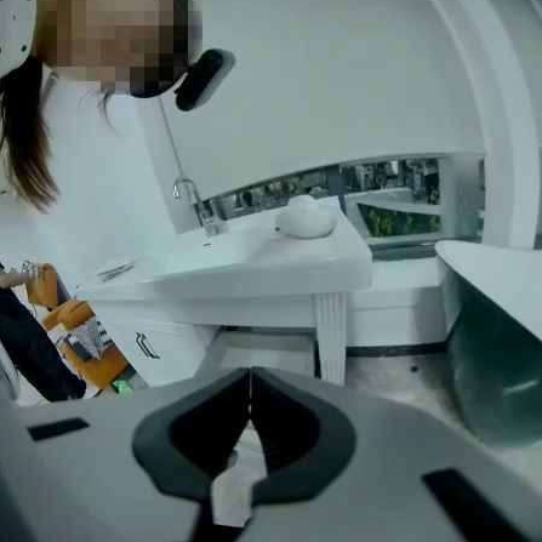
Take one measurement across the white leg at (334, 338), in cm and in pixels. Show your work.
Real size ≈ 5.4 cm
Endpoints: (315, 338), (346, 338)
Apparent size = 346 - 315 = 31 px
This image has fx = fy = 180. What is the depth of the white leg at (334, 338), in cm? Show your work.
Distance = focal length * real size / apparent size = 180 * 5.4 / 31 = 31.4 cm
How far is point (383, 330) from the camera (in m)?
0.752
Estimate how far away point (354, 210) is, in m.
1.347
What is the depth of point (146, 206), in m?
0.885
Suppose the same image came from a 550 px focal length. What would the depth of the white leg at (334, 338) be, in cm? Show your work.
Distance = focal length * real size / apparent size = 550 * 5.4 / 31 = 95.8 cm
